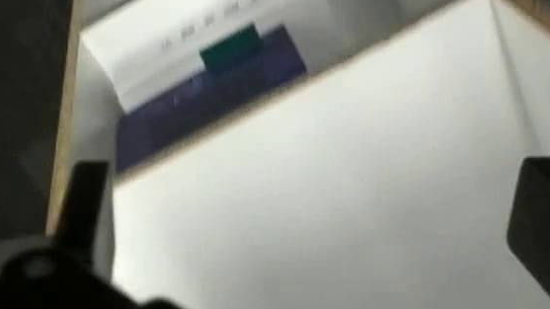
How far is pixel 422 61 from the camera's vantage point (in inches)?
18.78

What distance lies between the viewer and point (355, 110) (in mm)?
488

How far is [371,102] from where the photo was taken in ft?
1.596

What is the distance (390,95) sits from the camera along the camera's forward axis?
0.486m
